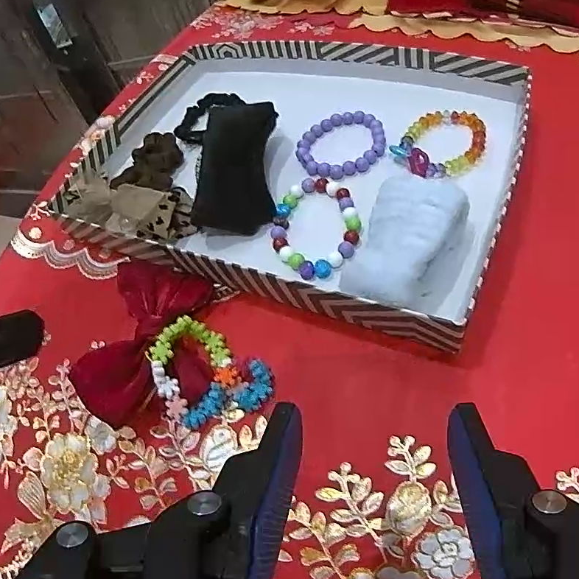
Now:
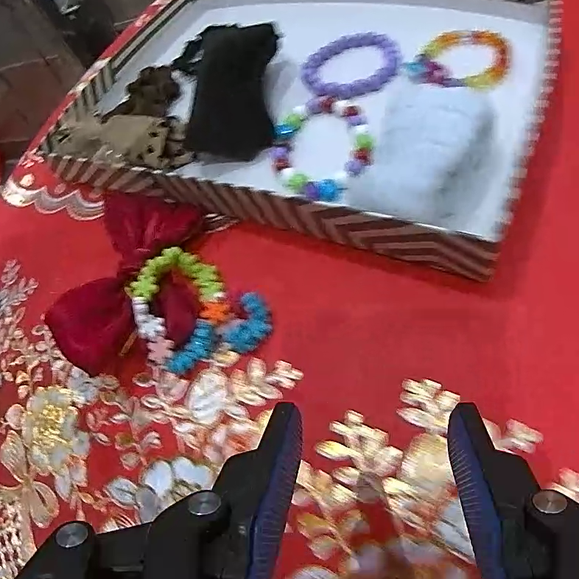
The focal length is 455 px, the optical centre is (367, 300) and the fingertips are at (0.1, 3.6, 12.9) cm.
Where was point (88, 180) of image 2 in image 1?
[97, 241]
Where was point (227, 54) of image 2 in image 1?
[232, 134]
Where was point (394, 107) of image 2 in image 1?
[382, 198]
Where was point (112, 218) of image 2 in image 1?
[126, 283]
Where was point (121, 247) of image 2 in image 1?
[137, 312]
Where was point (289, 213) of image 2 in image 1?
[288, 292]
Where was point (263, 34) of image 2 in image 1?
[264, 114]
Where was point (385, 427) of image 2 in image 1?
[372, 475]
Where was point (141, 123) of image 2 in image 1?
[152, 196]
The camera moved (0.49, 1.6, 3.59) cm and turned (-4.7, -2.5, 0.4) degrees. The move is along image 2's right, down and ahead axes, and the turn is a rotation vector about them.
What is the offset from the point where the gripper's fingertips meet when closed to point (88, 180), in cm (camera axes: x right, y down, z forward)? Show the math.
Same point in image 1: (97, 241)
Lens distortion: too large to triangulate
Depth by eye ≈ 26.4 cm
Right of the camera ≈ -19.4 cm
Down from the camera ≈ -8.4 cm
Offset = (right, down, depth) - fingertips = (-19.4, -8.4, 26.4) - (0.1, 3.6, 12.9) = (-19.5, -12.0, 13.5) cm
Between the fingers? no
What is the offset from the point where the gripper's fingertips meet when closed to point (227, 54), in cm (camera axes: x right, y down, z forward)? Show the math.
Same point in image 1: (232, 134)
Lens distortion: too large to triangulate
Depth by eye ≈ 24.1 cm
Right of the camera ≈ -8.6 cm
Down from the camera ≈ -15.2 cm
Offset = (right, down, depth) - fingertips = (-8.6, -15.2, 24.1) - (0.1, 3.6, 12.9) = (-8.7, -18.8, 11.2) cm
Between the fingers? no
